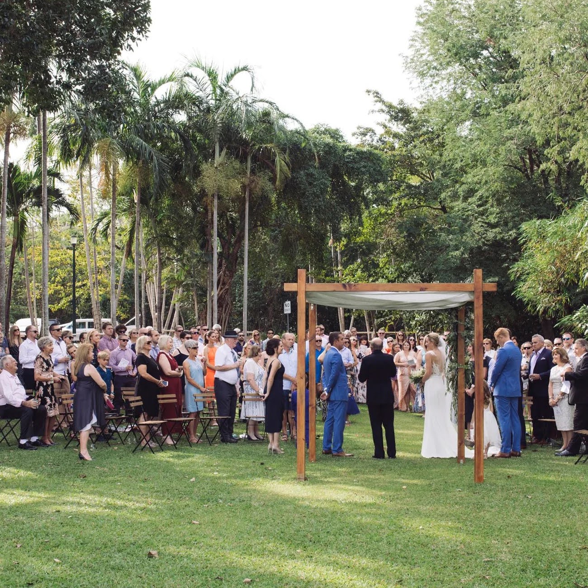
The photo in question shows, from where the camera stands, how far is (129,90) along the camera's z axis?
2077 cm

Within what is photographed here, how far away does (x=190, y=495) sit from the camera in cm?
849

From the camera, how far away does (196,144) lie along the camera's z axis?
29438 mm

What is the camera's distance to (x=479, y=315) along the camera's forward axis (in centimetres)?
956

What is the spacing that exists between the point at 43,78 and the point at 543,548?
12091mm

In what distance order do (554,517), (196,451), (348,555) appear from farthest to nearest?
(196,451)
(554,517)
(348,555)

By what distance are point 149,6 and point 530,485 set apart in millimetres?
10994

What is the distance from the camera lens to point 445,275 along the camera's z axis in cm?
3281

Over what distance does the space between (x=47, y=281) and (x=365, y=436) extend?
37.4ft

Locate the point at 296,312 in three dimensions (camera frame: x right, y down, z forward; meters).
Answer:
(0.16, 1.41, 55.41)

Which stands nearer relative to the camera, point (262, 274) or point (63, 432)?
point (63, 432)

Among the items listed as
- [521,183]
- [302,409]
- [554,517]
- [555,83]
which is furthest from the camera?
[521,183]

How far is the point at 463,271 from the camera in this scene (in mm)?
32969

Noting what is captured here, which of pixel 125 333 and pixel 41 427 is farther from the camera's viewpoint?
pixel 125 333

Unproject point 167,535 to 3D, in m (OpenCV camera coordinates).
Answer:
(-1.19, 2.27, 6.79)

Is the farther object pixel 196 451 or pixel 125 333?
pixel 125 333

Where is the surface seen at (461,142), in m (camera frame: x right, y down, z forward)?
(7.72, -6.97, 33.22)

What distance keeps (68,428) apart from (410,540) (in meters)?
8.72

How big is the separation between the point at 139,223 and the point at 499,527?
20914 millimetres

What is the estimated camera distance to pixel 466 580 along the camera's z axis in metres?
5.64

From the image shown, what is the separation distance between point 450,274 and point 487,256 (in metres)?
1.85

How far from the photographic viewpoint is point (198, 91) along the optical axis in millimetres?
28828

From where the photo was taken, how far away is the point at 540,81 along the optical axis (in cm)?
2255
